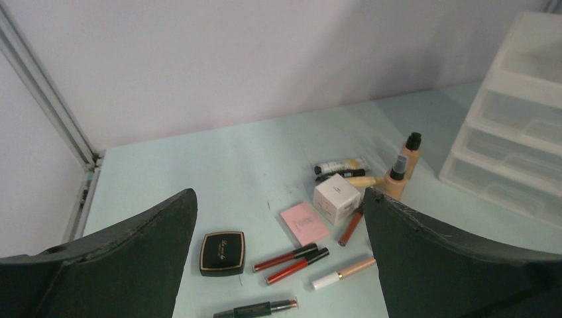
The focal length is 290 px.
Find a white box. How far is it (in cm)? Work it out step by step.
Position in the image: (336, 200)
Edge pixels: (321, 183), (351, 213)
Span in pixels = √((351 − 321)² + (213 − 183)²) = 42 px
Physical span ≈ 7.1 cm
Depth = focal length × physical span ÷ span in pixels = 290 × 7.1 ÷ 42 = 49.0 cm
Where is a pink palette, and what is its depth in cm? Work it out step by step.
Position in the image: (303, 221)
Edge pixels: (293, 206), (317, 241)
Span in pixels = √((317 − 293)² + (241 − 206)²) = 42 px
Physical span ≈ 7.4 cm
Depth = focal length × physical span ÷ span in pixels = 290 × 7.4 ÷ 42 = 51.1 cm
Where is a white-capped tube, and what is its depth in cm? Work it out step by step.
Position in the image: (331, 278)
Edge pixels: (313, 286), (339, 275)
Span in pixels = √((339 − 313)² + (286 − 275)²) = 28 px
Physical span ≈ 4.0 cm
Depth = focal length × physical span ÷ span in pixels = 290 × 4.0 ÷ 28 = 41.4 cm
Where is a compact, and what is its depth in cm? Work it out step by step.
Position in the image: (223, 248)
Edge pixels: (200, 254), (244, 254)
Span in pixels = 244 − 200 = 44 px
Physical span ≈ 6.6 cm
Depth = focal length × physical span ÷ span in pixels = 290 × 6.6 ÷ 44 = 43.5 cm
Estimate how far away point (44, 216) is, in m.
0.479
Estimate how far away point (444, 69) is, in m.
0.781
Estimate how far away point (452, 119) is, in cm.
69.6
